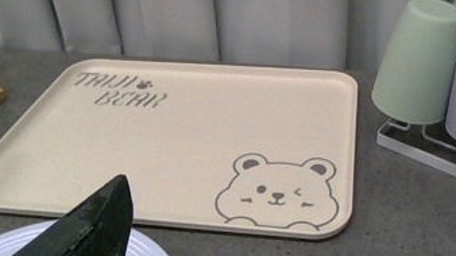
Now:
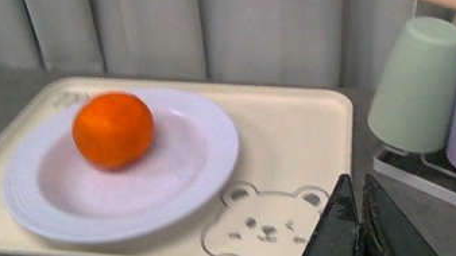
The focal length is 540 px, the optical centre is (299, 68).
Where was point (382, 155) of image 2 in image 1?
[385, 130]
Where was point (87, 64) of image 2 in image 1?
[105, 46]
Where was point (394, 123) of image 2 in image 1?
[396, 97]
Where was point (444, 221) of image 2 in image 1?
[442, 189]
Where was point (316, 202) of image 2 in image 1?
[323, 172]
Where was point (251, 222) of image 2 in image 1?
[262, 189]
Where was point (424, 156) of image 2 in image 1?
[424, 130]
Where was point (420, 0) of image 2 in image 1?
out of view
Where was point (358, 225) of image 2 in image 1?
on the gripper
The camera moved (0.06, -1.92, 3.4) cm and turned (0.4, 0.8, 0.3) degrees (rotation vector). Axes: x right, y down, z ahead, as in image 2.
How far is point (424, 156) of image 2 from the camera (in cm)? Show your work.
Match in image 1: (424, 130)
Lens distortion: small
With the camera's turn undone = (424, 130) rotated by (-0.4, -0.8, -0.3) degrees = (417, 133)
Shift in y = 133 − 156 = -23 px
Pixels from centre = 133 − 68 = 65 px
Depth = (focal length × move down − pixels from centre × move ahead) ÷ shift = (540 × (-1.92) − 65 × 3.4) ÷ (-23) = (-1036.8 − 221) ÷ (-23) = -1257.8 ÷ (-23) = 54.7 cm
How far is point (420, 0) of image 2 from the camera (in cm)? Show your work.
Match in image 1: out of view, so can't triangulate
Depth by eye ≈ 51.5 cm
